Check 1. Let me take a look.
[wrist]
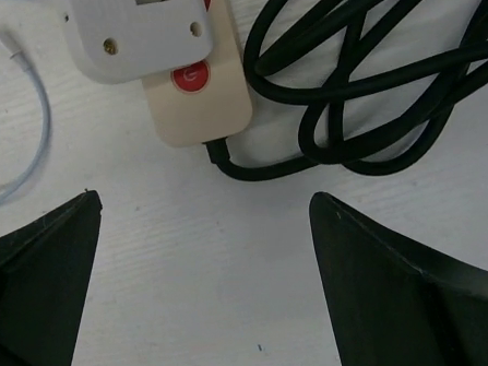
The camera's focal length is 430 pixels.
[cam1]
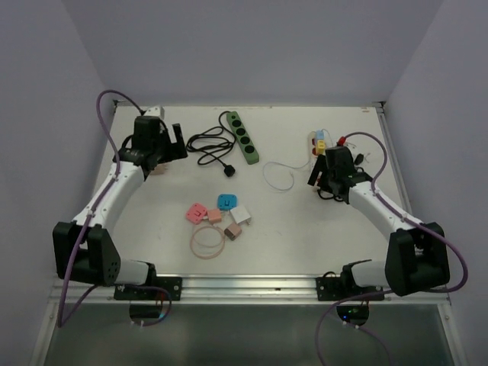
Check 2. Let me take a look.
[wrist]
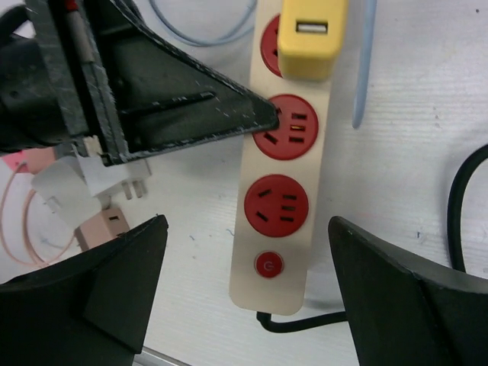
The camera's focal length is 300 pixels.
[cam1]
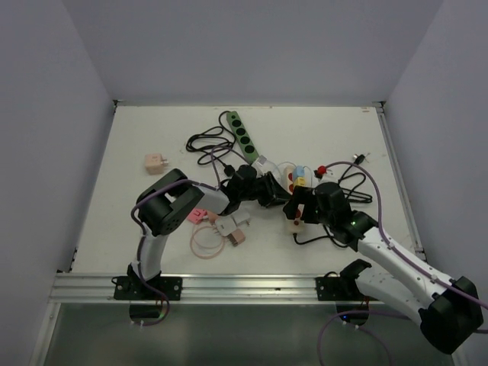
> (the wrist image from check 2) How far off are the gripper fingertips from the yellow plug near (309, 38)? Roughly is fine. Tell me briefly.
Around 9 cm to the yellow plug near (309, 38).
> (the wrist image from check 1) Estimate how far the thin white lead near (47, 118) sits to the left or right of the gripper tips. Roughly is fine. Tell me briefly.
About 9 cm left, I think.
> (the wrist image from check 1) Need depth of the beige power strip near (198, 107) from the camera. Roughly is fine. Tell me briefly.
Estimated at 19 cm.
